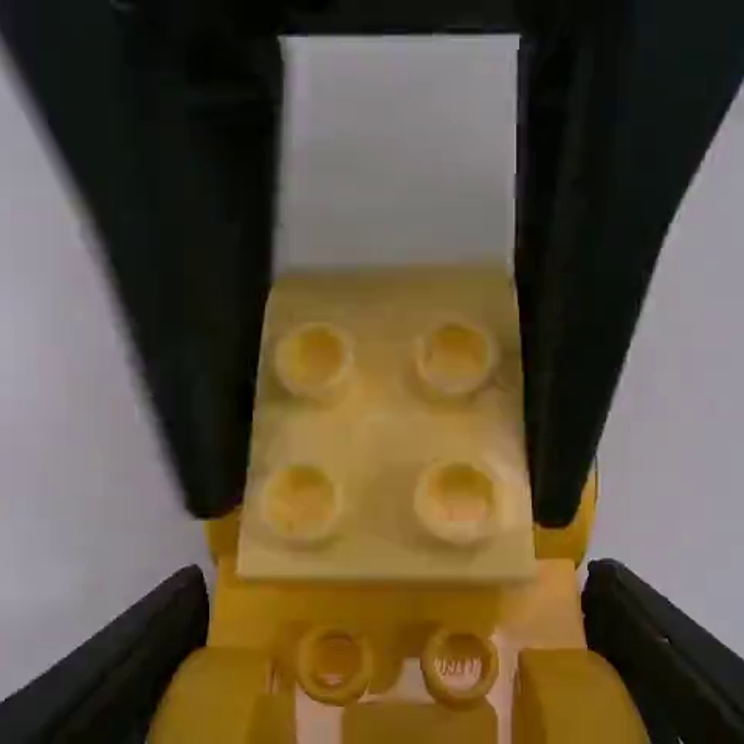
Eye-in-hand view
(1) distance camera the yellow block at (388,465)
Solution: around 7.7 cm
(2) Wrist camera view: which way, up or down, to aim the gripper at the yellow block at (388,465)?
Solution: up
